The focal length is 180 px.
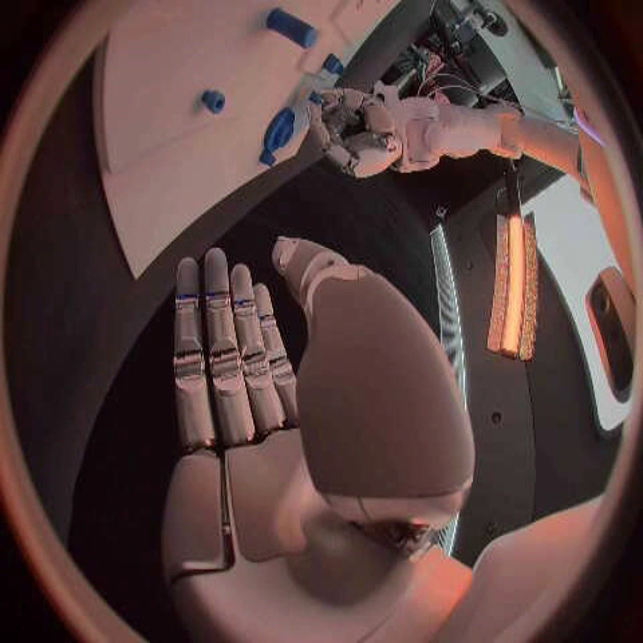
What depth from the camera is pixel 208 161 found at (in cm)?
14.9

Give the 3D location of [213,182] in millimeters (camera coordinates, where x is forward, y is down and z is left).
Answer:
(186, -144, 134)

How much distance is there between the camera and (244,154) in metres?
0.201

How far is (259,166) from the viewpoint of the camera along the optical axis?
0.264m

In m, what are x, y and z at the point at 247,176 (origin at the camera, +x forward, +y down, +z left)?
(0.253, -0.195, 0.117)

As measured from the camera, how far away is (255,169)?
0.259 meters

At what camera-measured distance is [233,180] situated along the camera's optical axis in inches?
8.89

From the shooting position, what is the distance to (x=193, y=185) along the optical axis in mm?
154

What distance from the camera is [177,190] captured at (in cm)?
13.5

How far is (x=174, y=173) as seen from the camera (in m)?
0.116

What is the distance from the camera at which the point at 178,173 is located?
4.76 inches
